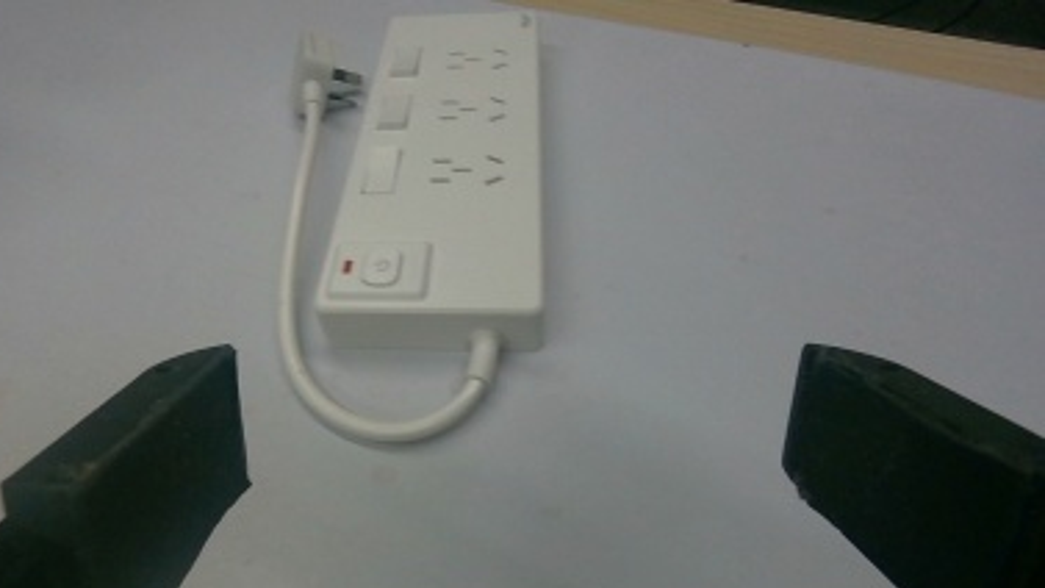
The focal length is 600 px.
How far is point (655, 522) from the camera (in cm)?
19.2
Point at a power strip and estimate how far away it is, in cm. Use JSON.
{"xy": [431, 278], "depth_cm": 22.7}
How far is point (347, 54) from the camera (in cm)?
37.6
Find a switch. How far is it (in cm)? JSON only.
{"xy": [386, 153], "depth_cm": 27.2}
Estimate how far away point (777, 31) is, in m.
0.36
